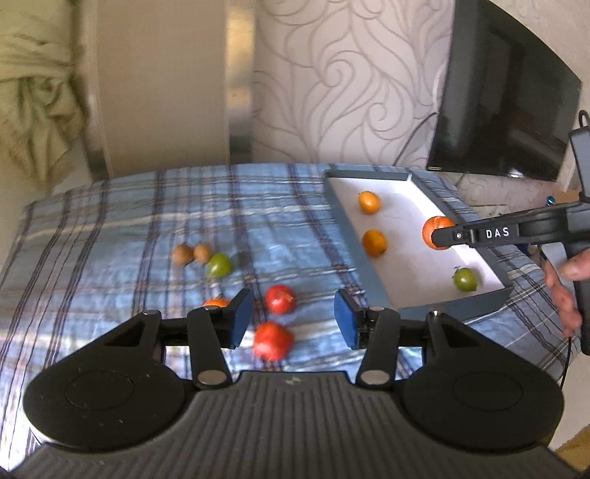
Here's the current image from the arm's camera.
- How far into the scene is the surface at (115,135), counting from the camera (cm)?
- I'd say 47.4 centimeters.
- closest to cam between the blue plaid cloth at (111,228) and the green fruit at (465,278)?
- The green fruit is nearer.
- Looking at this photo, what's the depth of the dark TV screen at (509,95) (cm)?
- 55.6 centimeters or so.
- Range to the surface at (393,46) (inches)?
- That's 20.8 inches.
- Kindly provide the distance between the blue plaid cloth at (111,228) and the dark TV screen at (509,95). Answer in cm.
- Just about 102.1 centimeters.
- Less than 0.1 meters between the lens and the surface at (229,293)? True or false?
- False
